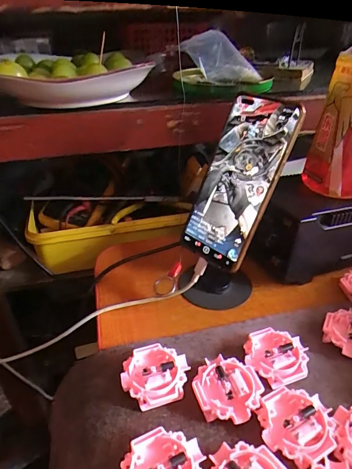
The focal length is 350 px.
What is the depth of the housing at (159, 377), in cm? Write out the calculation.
Edges: (120, 377), (187, 377)
True span across the view ≈ 5.6 cm
Span in pixels = 187 - 120 = 67 px
Depth = focal length × true span / span in pixels = 350 × 5.6 / 67 = 29.3 cm
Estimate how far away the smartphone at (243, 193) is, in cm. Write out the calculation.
Edges: (274, 98), (206, 259)
True span across the view ≈ 17.2 cm
Span in pixels = √((274 - 206)² + (259 - 98)²) = 175 px
Depth = focal length × true span / span in pixels = 350 × 17.2 / 175 = 34.4 cm
